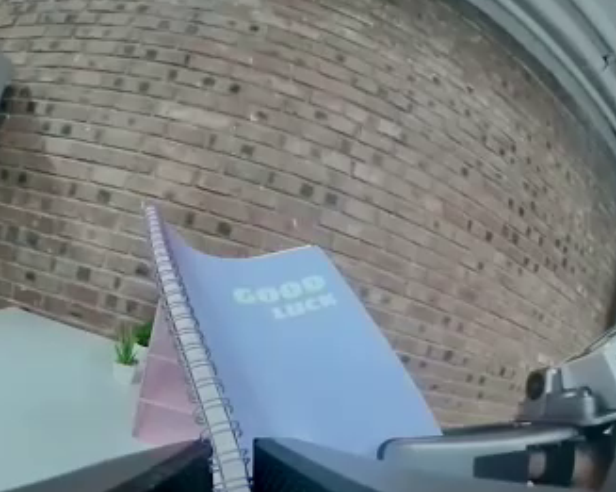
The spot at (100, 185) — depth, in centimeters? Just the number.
66.1
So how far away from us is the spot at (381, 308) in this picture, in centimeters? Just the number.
91.3
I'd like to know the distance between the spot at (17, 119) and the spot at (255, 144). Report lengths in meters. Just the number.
0.755
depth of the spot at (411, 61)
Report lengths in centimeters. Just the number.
99.1
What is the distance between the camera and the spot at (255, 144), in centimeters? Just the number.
80.4
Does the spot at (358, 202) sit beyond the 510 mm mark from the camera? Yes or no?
yes
